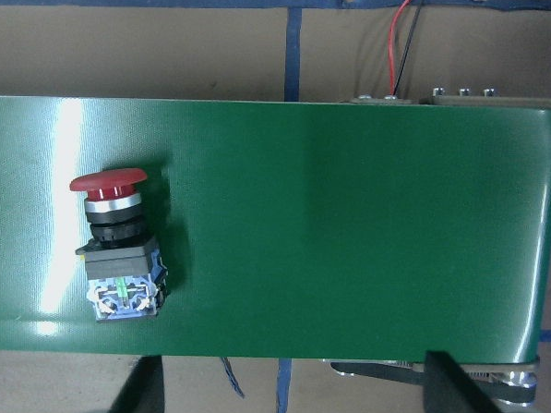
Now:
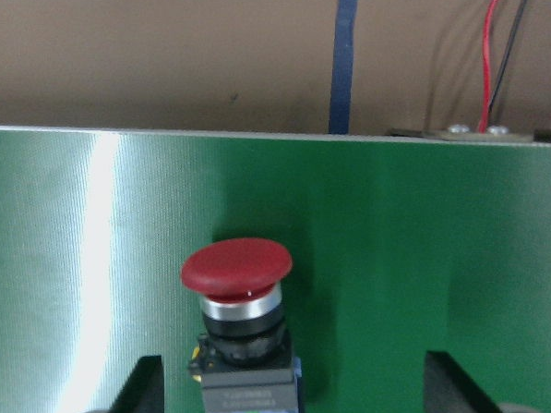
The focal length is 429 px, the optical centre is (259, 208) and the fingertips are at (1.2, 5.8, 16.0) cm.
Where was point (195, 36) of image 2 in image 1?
[183, 40]
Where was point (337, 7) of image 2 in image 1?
[287, 20]
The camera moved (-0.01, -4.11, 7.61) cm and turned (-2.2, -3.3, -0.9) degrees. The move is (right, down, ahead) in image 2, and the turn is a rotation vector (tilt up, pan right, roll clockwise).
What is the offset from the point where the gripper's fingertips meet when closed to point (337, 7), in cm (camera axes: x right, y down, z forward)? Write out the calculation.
In image 1: (287, 20)
Lens distortion: small
With the camera's turn undone = (287, 20) rotated by (2.2, 3.3, 0.9) degrees = (316, 0)
Disparity in x = 316 - 337 = -21 px
Pixels from centre = 316 - 259 = 57 px
Depth = (focal length × move right - pixels from centre × move ahead) / disparity = (429 × (-0.01) - 57 × 7.61) / (-21) = (-4.29 - 433.77) / (-21) = -438.06 / (-21) = 20.9 cm
Right of the camera = (x - centre x) × depth / focal length = (337 - 259) × 20.9 / 429 = 3.8 cm
Down from the camera = (y - centre y) × depth / focal length = (7 - 208) × 20.9 / 429 = -9.8 cm
Offset = (right, down, depth) - fingertips = (3.8, -9.8, 20.9) - (1.2, 5.8, 16.0) = (2.6, -15.6, 4.9) cm
If I closed now, would that point be between the fingertips? no
